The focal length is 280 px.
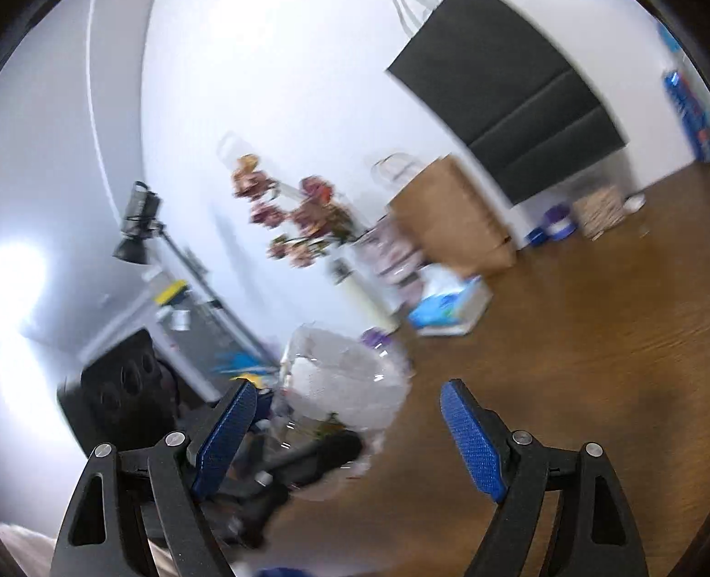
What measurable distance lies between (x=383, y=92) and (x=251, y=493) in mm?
673

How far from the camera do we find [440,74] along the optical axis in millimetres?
331

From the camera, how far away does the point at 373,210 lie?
748 millimetres

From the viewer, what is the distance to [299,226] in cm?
62.5

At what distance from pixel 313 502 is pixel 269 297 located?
4.256 ft

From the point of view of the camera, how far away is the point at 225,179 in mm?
1058

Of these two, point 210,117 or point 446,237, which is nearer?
point 446,237

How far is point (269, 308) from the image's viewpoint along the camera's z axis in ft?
5.383

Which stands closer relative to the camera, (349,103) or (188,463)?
(188,463)

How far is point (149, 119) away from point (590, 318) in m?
1.993

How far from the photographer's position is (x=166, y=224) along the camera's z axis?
1.856 meters

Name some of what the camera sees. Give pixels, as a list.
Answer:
- cup (343, 383)

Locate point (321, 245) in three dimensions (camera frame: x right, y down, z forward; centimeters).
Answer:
(-8.7, -11.5, 73.5)

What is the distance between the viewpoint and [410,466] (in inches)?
11.57

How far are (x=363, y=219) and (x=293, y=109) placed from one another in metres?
0.382

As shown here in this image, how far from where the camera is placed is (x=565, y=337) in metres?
0.268

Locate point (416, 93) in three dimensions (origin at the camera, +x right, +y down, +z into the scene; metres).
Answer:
(0.105, -0.329, 0.382)

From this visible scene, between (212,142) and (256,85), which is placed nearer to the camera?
(256,85)
